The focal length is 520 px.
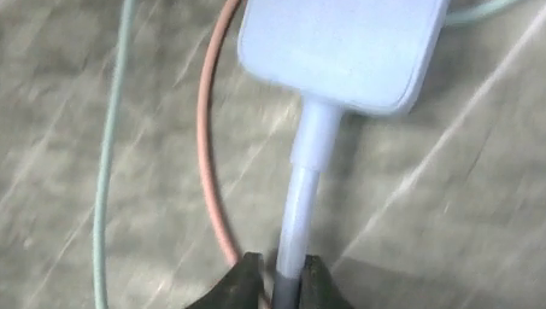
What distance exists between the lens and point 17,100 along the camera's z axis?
184 mm

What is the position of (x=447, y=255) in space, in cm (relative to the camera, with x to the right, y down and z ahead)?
(4.8, 2.8, 14.0)

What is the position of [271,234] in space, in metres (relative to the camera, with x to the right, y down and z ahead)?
(0.000, 0.024, 0.155)

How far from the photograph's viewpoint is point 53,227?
0.587ft

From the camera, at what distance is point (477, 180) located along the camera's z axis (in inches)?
5.43

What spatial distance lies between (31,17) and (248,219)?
10.0 cm

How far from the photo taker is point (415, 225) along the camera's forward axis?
0.14 m

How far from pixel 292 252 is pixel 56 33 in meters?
0.11

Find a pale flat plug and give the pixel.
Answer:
(356, 21)

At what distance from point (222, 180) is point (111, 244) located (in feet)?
0.15

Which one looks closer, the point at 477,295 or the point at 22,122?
the point at 477,295

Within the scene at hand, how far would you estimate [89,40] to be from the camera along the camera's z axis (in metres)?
0.17

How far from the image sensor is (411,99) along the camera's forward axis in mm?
117

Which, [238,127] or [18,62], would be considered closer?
[238,127]

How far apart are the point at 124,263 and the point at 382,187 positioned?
8.7 cm

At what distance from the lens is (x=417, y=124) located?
14.3cm

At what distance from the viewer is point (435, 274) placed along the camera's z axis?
5.54 inches

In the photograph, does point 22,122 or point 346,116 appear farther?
point 22,122
